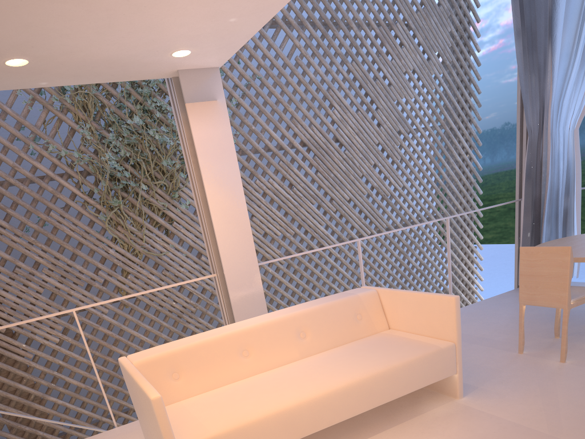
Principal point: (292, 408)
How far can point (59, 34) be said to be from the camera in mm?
1137

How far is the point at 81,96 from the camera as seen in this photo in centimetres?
274

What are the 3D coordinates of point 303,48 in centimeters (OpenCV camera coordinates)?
(8, -263, 343)

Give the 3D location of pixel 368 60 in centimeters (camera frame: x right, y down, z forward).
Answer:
(61, -278, 376)

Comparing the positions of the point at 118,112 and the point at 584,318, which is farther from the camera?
the point at 118,112

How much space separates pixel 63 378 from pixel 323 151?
2614mm

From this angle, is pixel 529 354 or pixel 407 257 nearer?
pixel 529 354

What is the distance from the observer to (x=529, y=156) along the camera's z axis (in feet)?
7.93

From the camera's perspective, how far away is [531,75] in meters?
2.27

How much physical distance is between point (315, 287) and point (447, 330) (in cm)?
269

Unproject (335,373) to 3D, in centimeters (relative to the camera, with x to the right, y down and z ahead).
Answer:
(13, -11, 141)

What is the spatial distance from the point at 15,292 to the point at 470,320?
8.51 ft

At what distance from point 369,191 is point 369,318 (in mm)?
2823

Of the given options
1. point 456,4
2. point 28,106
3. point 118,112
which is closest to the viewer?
point 28,106

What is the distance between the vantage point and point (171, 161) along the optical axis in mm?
3065

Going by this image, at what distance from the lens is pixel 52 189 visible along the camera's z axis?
109 inches

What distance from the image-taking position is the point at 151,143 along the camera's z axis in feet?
9.73

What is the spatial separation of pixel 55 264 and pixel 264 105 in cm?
190

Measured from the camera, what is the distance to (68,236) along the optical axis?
2933mm

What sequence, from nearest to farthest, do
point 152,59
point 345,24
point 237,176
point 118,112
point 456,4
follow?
point 152,59
point 237,176
point 118,112
point 345,24
point 456,4

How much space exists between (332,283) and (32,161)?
7.68ft

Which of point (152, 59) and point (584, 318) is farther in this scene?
point (584, 318)

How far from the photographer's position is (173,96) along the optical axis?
169cm
